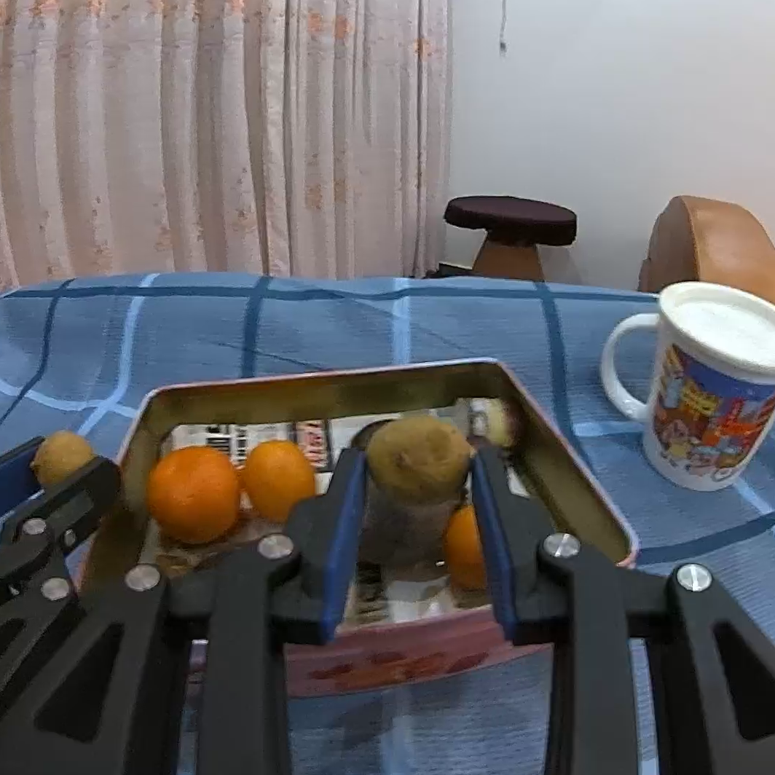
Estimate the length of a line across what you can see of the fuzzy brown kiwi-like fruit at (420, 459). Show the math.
Actual span ~ 2.5 cm
Edges: (412, 416), (429, 503)
Apparent span = sqrt((429 - 412)**2 + (503 - 416)**2) = 89 px
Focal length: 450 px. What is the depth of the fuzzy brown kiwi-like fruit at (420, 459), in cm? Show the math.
Distance from the camera = focal length * actual span / apparent span = 450 * 2.5 / 89 = 12.6 cm
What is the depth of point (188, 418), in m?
0.232
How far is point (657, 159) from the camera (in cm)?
191.0
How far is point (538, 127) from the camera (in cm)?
214.7
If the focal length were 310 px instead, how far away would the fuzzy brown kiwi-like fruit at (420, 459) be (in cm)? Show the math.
Distance from the camera = focal length * actual span / apparent span = 310 * 2.5 / 89 = 8.7 cm
